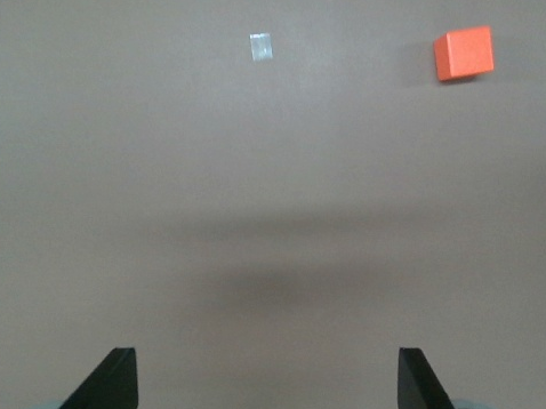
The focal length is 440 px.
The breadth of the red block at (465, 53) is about 6.1 centimetres.
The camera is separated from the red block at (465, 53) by 49.7 centimetres.
